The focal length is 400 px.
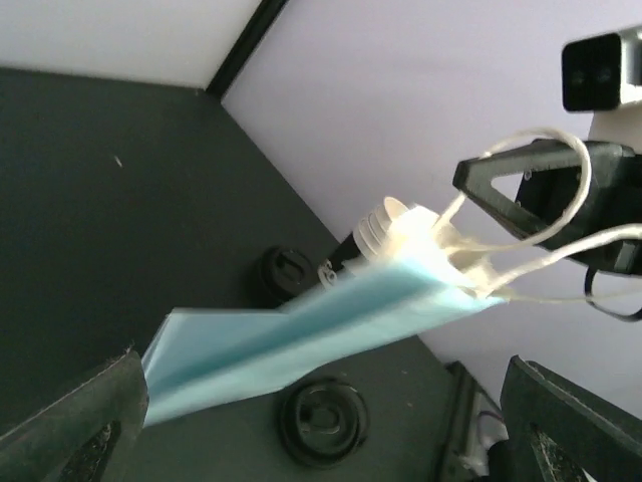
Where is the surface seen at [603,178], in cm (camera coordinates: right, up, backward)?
(15.2, 3.5, -21.0)

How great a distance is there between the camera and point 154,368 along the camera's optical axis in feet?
0.830

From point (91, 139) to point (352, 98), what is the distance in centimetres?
43.1

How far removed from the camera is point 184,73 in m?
0.717

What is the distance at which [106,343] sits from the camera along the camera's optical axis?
34.4cm

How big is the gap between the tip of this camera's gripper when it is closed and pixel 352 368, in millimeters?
468

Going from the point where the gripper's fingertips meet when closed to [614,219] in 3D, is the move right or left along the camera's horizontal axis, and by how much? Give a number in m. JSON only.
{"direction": "right", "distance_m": 0.160}

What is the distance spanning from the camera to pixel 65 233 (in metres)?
0.383

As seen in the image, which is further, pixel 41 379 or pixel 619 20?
pixel 619 20

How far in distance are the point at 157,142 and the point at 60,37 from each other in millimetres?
167

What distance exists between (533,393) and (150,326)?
14.58 inches

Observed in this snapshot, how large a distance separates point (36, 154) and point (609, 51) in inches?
19.92

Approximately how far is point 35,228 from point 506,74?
65.2cm

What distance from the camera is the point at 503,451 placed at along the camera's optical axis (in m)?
0.442

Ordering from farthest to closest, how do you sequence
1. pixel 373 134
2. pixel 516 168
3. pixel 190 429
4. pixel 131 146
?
pixel 373 134 > pixel 131 146 > pixel 190 429 > pixel 516 168

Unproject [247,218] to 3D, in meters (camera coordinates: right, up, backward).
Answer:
(-0.113, 0.037, -0.594)

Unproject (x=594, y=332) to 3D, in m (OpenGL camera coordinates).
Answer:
(0.454, -0.150, -0.650)

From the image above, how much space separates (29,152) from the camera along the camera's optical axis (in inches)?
16.24

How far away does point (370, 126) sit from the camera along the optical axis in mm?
713

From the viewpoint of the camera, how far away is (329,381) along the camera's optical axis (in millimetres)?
453

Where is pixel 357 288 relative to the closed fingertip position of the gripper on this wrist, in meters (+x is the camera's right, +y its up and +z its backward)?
(0.016, 0.011, -0.093)

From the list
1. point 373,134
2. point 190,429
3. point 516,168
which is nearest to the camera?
point 516,168

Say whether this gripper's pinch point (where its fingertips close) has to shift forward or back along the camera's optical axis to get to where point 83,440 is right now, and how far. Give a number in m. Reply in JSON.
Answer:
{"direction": "back", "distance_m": 0.023}

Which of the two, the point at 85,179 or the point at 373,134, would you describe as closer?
the point at 85,179

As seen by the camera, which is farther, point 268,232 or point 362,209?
point 362,209

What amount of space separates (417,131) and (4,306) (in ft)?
2.004

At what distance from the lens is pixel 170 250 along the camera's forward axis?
456 mm
